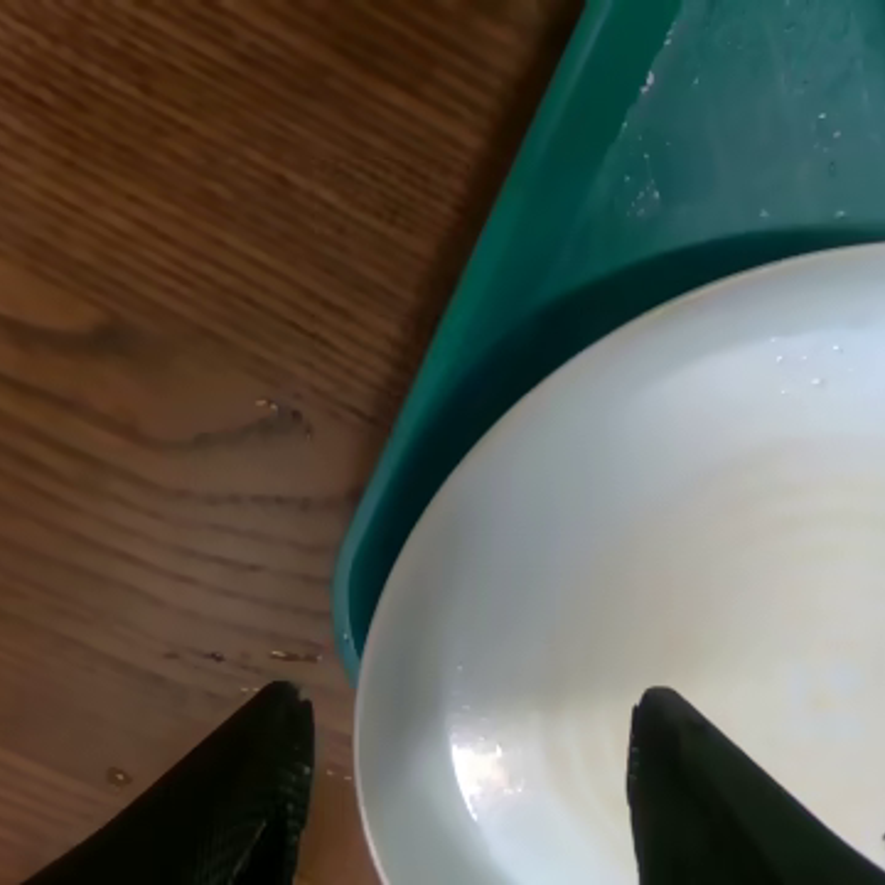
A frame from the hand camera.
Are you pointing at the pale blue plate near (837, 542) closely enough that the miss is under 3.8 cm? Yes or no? No.
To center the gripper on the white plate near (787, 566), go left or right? right
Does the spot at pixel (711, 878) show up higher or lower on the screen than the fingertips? In the picture, the spot at pixel (711, 878) appears lower than the fingertips.
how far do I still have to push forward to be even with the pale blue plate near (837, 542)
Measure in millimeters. 60 mm from the fingertips.
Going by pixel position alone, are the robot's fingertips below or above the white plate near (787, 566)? In the 2D image, the robot's fingertips are below the white plate near (787, 566).
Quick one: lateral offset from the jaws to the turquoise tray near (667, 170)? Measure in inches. About 1.4 in right.
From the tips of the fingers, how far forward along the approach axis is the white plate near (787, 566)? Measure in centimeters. Something like 5.9 cm.
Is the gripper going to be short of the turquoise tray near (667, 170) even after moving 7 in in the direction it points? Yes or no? No.
